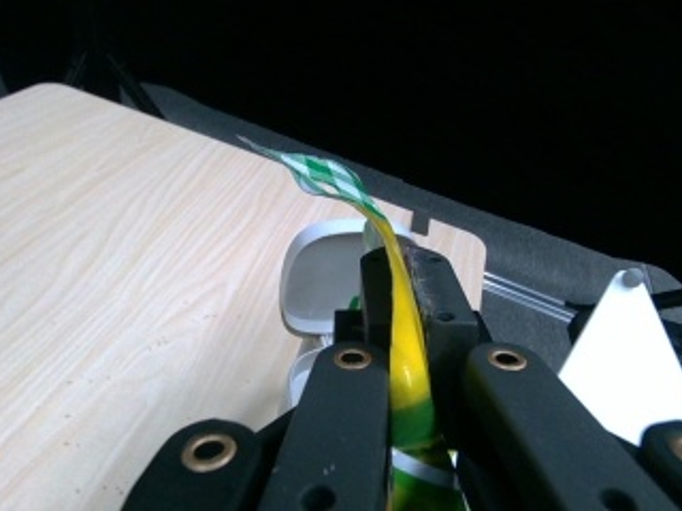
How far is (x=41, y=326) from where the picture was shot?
35.7 cm

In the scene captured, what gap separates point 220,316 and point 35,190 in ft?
0.777

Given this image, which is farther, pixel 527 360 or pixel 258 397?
pixel 258 397

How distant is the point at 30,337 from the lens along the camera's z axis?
1.147ft

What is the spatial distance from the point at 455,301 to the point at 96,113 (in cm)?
61.7

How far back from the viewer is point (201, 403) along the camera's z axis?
1.109ft

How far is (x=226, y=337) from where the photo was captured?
38.4 centimetres

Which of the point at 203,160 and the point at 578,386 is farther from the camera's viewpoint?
the point at 203,160

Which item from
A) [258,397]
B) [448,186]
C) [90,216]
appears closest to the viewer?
[258,397]

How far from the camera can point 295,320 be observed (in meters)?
0.261

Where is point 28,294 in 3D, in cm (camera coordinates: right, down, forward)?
(-24.7, 3.1, 37.5)

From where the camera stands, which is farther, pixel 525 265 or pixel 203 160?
pixel 525 265

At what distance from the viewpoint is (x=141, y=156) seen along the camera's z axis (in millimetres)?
537

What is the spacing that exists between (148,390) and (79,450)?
0.054 m

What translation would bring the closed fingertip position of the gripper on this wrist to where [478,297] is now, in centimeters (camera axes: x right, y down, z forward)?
(13.1, 3.6, 36.9)

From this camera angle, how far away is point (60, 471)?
0.946 ft

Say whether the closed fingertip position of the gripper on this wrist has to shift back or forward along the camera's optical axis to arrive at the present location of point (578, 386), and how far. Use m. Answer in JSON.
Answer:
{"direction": "forward", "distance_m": 0.022}

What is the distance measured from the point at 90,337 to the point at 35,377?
4.4 cm

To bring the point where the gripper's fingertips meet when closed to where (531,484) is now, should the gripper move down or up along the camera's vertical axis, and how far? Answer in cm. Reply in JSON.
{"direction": "down", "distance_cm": 1.9}

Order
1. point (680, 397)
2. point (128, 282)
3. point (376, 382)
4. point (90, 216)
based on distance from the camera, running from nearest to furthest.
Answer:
point (376, 382) < point (680, 397) < point (128, 282) < point (90, 216)

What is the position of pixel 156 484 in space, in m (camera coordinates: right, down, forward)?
(-0.021, 0.026, 0.053)

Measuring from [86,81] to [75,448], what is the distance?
147.8 cm

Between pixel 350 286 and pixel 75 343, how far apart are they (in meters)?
0.228

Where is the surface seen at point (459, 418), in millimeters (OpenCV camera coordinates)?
(20, 28, 77)

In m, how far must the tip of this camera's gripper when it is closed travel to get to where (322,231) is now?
0.118

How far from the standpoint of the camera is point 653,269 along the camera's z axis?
5.780 feet

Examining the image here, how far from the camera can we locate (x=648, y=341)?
0.464ft
